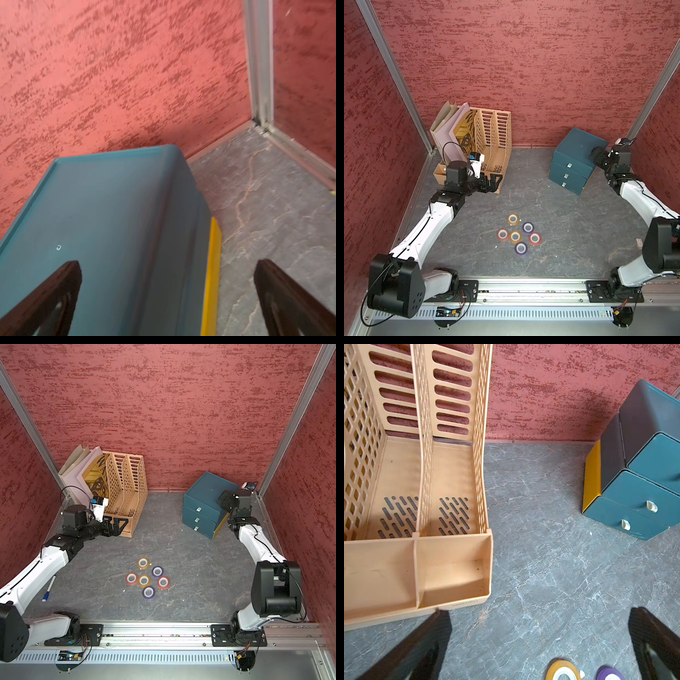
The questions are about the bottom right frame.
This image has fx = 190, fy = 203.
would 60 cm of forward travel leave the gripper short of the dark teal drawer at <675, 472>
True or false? false
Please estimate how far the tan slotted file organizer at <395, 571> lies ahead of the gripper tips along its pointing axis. 11.7 cm
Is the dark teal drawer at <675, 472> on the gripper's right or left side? right
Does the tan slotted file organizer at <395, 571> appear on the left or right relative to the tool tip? left
